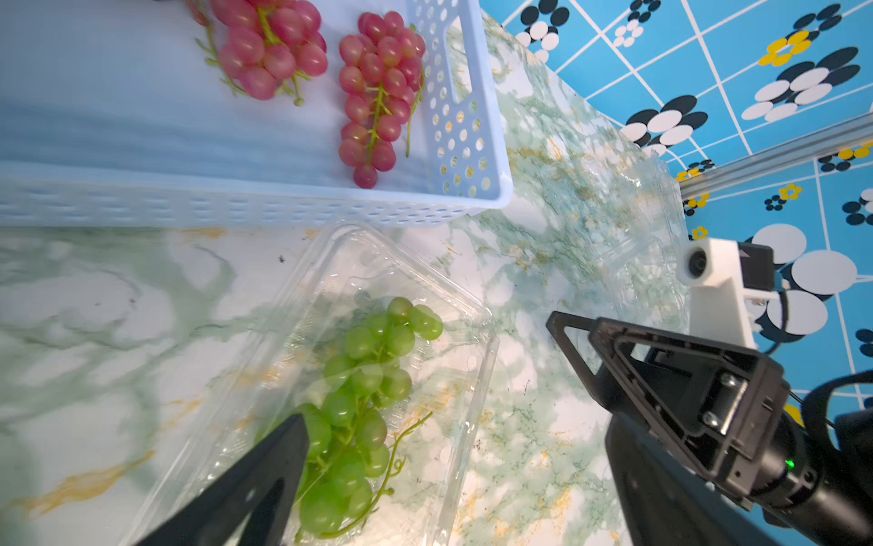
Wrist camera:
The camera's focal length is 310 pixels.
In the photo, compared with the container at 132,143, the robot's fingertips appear lower.
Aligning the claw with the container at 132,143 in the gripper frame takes 0.175 meters left and 0.064 meters up.
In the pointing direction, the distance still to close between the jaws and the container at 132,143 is 0.113 meters.
